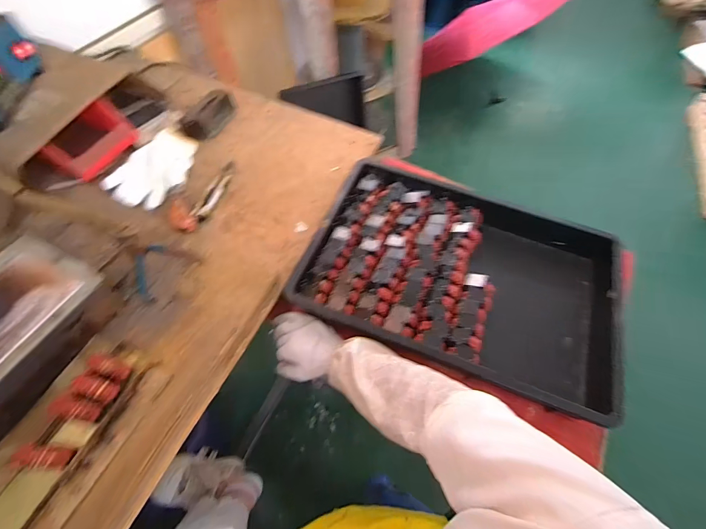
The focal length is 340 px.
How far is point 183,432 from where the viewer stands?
1.600 feet

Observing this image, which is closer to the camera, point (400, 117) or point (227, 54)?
point (227, 54)

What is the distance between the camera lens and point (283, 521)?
3.380 ft

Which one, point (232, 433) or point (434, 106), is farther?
point (434, 106)

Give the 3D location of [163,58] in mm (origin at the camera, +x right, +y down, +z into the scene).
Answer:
(-578, -630, 1042)

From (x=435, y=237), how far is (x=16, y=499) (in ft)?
2.37

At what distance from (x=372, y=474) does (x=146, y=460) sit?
2.776 ft

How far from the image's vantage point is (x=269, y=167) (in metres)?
0.77

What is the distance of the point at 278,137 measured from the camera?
81.8 cm

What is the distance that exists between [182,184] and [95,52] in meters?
0.52

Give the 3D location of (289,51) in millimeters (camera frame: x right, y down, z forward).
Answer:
(-227, -767, 1225)

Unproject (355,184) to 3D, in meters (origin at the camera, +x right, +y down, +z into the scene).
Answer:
(0.006, -0.168, 0.719)

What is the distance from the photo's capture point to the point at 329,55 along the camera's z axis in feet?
4.27

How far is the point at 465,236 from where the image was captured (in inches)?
26.55

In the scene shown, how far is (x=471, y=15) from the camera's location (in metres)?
1.85

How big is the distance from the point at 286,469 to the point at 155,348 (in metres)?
0.78

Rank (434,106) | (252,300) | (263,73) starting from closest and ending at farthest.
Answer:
(252,300) → (263,73) → (434,106)

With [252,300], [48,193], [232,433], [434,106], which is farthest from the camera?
[434,106]

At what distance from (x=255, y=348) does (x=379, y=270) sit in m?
0.72

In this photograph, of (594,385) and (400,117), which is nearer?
(594,385)

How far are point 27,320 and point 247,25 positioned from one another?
110.2 centimetres

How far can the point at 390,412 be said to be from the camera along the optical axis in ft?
1.45

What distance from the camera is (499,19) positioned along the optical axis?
179.7cm
